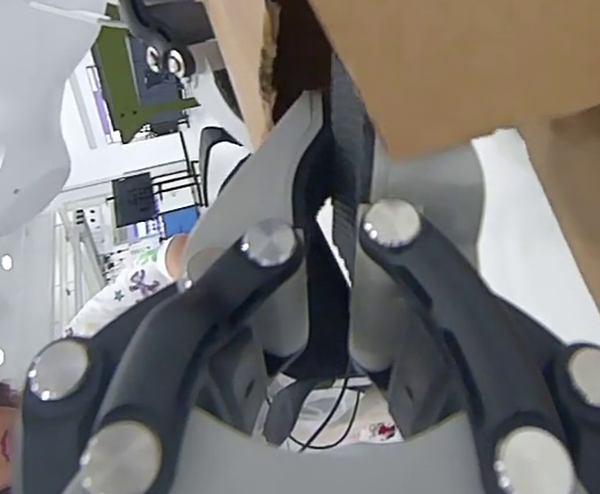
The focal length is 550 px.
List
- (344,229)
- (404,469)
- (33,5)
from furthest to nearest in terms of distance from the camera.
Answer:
(33,5), (344,229), (404,469)

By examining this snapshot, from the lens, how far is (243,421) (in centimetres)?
9.1

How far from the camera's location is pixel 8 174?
447mm

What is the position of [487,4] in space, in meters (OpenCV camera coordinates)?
(0.031, -0.040, 0.082)

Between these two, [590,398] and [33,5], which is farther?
[33,5]

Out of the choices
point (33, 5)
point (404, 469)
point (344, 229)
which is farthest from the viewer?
point (33, 5)

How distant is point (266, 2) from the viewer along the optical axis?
92mm

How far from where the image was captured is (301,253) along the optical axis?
0.087 m

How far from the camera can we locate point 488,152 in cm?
18.8

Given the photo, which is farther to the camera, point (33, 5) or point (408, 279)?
point (33, 5)

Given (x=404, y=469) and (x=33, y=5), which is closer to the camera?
(x=404, y=469)

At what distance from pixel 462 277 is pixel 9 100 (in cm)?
38.5

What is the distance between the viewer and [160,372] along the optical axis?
7.3 centimetres

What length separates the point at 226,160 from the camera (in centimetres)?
103.6

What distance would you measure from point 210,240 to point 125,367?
0.028m

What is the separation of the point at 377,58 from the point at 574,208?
0.098 metres

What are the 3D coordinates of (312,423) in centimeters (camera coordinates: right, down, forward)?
(1.6, 24.0, 87.0)

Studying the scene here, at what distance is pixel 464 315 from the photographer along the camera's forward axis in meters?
0.075

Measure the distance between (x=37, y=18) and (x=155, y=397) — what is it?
1.047 ft

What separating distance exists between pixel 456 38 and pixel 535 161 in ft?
0.306

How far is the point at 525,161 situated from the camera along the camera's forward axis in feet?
0.549

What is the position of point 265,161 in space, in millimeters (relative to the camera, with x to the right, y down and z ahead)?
(-7, -16, 105)
